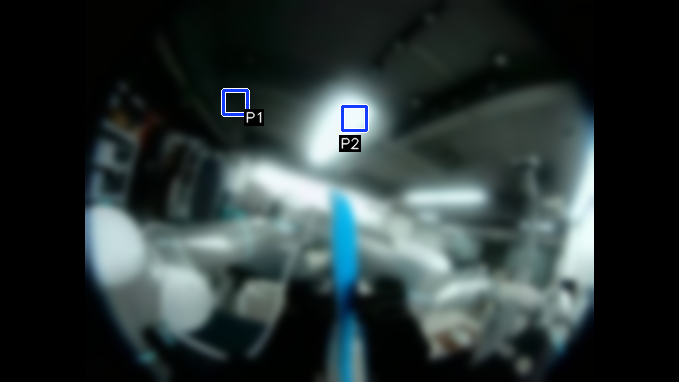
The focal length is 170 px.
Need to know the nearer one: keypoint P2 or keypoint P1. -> Keypoint P2.
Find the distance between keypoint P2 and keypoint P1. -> 2.10 m.
